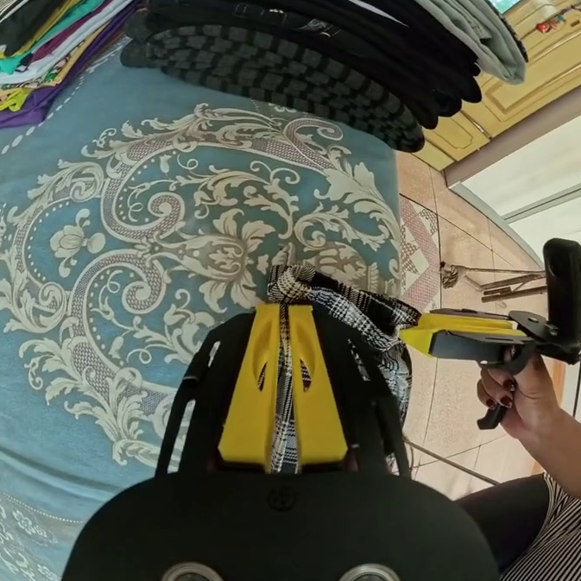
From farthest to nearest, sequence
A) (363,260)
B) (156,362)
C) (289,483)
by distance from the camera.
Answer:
(363,260) → (156,362) → (289,483)

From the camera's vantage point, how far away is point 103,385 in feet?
0.56

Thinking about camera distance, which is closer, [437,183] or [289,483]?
[289,483]

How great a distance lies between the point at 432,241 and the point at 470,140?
0.77 m

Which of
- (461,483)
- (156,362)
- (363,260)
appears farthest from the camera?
(461,483)

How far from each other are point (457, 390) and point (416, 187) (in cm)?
122.3

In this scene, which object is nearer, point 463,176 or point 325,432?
point 325,432

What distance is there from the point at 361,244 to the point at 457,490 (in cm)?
199.5

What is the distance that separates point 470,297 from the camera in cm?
129.0

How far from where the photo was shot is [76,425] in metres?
0.15

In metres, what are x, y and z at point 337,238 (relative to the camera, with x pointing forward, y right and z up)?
(0.263, 0.051, 0.058)

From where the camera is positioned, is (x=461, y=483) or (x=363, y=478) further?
(x=461, y=483)

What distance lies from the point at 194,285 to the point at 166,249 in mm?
46

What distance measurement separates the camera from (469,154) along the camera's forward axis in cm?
124.5

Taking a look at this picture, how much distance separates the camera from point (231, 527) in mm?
35

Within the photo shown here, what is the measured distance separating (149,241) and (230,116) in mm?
192

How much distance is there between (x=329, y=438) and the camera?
62 mm

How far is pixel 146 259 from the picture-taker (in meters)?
0.20

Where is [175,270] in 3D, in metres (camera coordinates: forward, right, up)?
(0.212, -0.107, 0.020)

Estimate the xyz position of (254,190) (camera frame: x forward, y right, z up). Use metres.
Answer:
(0.248, -0.038, 0.108)

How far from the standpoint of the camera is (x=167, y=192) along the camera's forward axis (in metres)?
0.22

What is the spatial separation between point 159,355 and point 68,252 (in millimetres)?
144

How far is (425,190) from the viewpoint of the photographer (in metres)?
1.32
